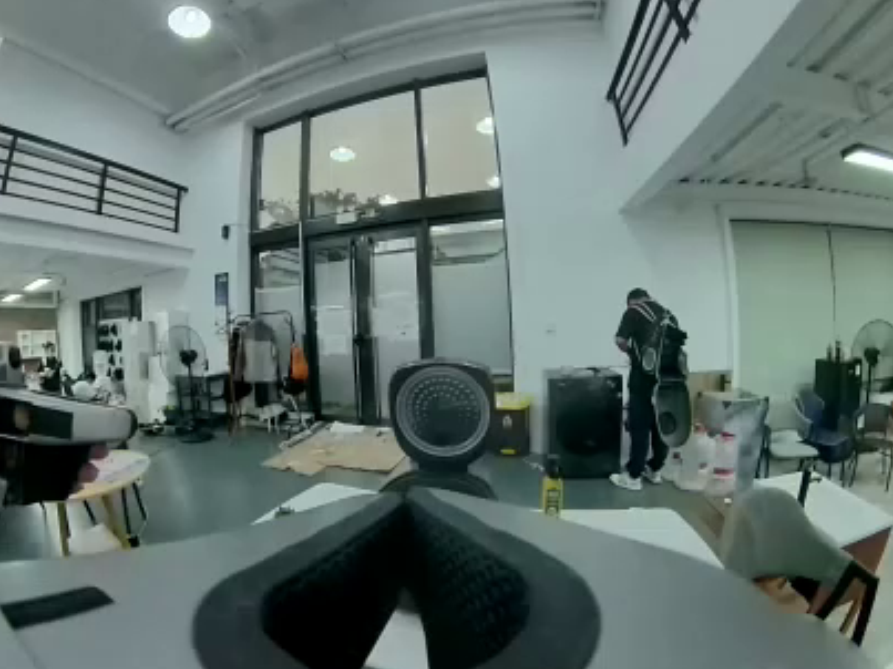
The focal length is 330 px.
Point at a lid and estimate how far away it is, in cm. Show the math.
Position in the image: (442, 415)
Edges: (391, 416), (493, 416)
Size in pixels = 493 - 391 = 102 px
Physical size ≈ 25.2 cm
Depth = focal length · physical size / size in pixels = 330 · 25.2 / 102 = 81.5 cm
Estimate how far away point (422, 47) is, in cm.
332.1
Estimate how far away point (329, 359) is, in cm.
409.3
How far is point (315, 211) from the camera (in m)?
4.15
